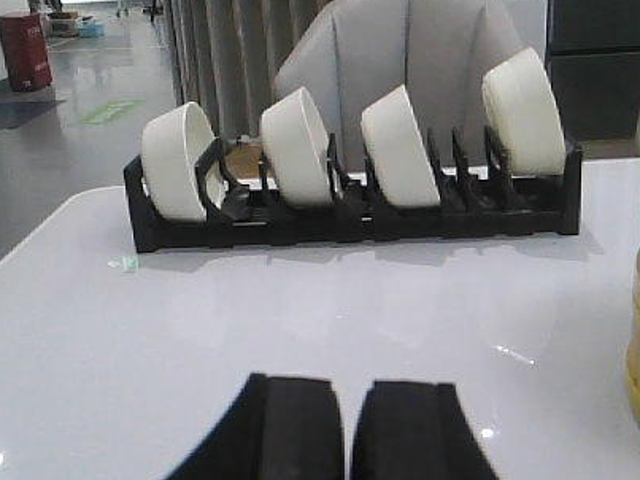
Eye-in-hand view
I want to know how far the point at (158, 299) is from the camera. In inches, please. roughly 24.7 in
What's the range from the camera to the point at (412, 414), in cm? roughly 10.6 cm
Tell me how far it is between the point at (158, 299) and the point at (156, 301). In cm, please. roughly 0.3 cm
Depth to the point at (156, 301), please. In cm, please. roughly 62.4 cm
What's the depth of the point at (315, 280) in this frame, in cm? roughly 63.7 cm
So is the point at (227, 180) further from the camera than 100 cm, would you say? no
